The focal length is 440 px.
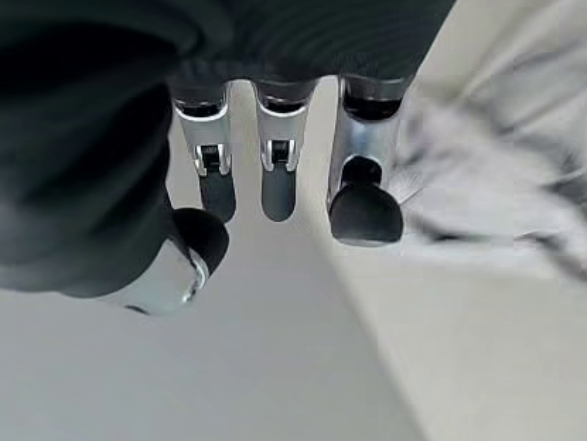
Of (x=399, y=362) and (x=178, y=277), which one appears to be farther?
(x=399, y=362)

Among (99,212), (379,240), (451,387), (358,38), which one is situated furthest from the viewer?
(451,387)

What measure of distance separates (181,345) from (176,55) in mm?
570

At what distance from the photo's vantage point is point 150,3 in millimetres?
52

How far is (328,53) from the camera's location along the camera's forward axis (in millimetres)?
90

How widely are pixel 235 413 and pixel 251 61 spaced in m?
0.599

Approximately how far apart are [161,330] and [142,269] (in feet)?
1.754

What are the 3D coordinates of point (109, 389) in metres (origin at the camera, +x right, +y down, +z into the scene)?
(-0.232, 0.213, 0.546)

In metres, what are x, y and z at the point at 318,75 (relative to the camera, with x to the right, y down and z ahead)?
(0.005, -0.032, 0.100)

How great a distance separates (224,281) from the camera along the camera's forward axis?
580 mm

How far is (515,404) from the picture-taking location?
52.9 cm

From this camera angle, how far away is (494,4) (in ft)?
1.428

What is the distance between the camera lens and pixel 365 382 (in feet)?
2.022

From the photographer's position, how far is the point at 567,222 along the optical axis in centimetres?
41.8

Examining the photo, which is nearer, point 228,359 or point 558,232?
point 558,232

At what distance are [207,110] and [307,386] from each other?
1.755 ft

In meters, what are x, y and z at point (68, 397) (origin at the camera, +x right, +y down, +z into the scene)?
(-0.276, 0.218, 0.529)

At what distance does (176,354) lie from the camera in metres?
0.583

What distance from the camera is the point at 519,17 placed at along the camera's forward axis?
0.428m

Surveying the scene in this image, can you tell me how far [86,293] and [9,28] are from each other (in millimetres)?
46

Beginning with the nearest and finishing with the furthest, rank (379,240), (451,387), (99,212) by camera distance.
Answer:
1. (99,212)
2. (379,240)
3. (451,387)

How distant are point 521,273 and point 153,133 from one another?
0.500m

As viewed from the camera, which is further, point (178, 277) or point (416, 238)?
point (416, 238)
